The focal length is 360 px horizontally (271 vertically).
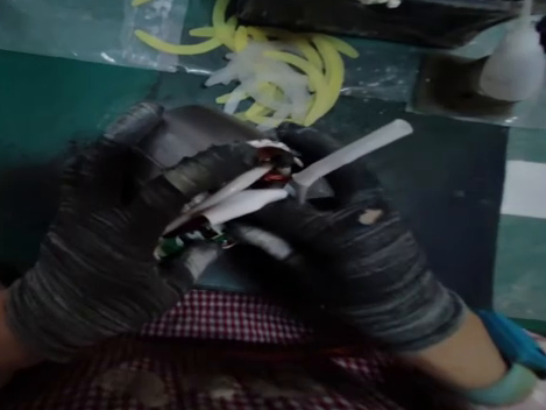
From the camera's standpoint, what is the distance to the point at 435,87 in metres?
0.363

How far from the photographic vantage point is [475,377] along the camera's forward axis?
0.829 feet

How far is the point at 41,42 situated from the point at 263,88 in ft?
0.620

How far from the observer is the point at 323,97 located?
33.2cm

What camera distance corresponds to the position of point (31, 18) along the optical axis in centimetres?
23.3

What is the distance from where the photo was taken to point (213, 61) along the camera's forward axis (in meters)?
0.295

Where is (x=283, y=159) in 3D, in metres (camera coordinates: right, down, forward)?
(0.005, -0.034, 0.220)

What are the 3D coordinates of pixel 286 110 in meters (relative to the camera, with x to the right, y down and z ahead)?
(0.010, -0.104, 0.322)

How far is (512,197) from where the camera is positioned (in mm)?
408

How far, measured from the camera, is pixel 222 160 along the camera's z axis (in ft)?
0.529

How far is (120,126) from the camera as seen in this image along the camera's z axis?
16.7 cm

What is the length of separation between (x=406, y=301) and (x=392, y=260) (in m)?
0.029

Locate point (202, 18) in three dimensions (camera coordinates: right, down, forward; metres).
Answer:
(-0.053, -0.206, 0.291)

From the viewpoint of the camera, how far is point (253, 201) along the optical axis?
0.196 metres
